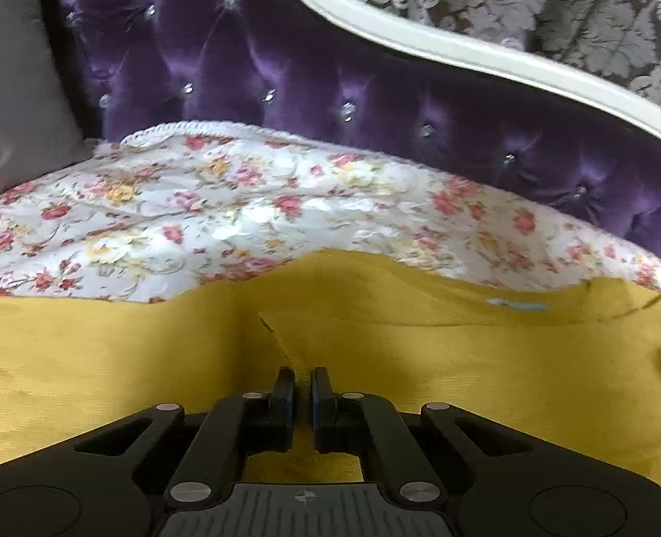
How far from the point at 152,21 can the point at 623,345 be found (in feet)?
1.988

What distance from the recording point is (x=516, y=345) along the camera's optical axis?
0.233 metres

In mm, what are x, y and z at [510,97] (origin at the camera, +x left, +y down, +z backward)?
(-213, -200, -389)

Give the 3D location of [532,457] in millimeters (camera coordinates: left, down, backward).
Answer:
(-42, 38, -65)

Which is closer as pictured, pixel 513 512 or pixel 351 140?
pixel 513 512

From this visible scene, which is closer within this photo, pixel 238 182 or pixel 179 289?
pixel 179 289

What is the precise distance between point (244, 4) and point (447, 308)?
1.348ft

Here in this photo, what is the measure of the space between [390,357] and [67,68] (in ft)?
1.637

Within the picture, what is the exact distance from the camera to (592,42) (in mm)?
342

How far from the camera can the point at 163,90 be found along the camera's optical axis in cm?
42.3

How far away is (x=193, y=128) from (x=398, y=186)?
0.806 ft

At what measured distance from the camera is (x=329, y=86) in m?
0.429

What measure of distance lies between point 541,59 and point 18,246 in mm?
572

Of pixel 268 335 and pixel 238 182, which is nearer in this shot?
pixel 268 335

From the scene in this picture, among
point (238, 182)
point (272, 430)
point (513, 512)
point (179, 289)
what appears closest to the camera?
point (513, 512)

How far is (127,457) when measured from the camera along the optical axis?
63 mm

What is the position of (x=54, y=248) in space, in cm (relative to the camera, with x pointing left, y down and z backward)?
(20.2, -1.7, -23.3)

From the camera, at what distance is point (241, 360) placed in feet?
0.607

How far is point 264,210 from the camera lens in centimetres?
30.5

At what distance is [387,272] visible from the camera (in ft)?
0.850

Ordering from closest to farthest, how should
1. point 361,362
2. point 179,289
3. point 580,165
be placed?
1. point 361,362
2. point 179,289
3. point 580,165

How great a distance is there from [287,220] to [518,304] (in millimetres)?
190

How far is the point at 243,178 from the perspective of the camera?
0.353 metres
